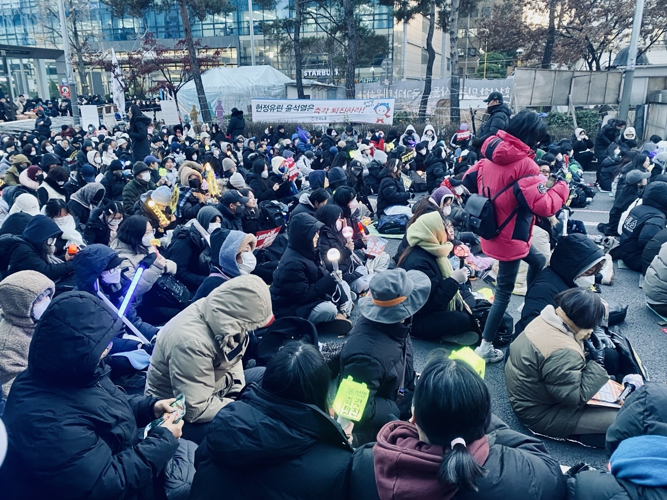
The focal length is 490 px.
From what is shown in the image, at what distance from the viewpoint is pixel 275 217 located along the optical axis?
6.95 meters

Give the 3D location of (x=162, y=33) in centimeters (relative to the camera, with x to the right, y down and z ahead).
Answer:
(-1623, -2059, 4622)

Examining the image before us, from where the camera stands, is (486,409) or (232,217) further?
(232,217)

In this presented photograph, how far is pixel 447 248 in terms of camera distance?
438 centimetres

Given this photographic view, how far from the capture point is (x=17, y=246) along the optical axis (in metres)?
4.40

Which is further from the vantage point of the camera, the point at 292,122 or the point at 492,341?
the point at 292,122

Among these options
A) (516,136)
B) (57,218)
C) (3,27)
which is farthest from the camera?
(3,27)

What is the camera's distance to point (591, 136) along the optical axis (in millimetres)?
17188

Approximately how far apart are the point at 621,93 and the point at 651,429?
1716 centimetres

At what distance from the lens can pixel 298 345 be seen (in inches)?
80.4

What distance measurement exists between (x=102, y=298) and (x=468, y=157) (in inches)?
354

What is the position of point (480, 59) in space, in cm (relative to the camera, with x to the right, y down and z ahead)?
(787, -1023, 2602)

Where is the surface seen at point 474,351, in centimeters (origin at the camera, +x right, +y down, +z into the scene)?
(127, 91, 438)

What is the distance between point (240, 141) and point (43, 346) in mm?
14051

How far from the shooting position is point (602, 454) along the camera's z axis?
10.5ft

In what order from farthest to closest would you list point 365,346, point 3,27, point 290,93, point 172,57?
point 3,27 > point 172,57 > point 290,93 > point 365,346

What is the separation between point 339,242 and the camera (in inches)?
221

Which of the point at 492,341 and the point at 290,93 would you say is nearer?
the point at 492,341

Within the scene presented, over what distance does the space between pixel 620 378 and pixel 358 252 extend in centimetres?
363

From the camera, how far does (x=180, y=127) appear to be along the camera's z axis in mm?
18641

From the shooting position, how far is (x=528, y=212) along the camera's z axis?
398 centimetres

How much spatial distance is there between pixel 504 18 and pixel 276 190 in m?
17.7

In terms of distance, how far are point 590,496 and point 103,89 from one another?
2095 inches
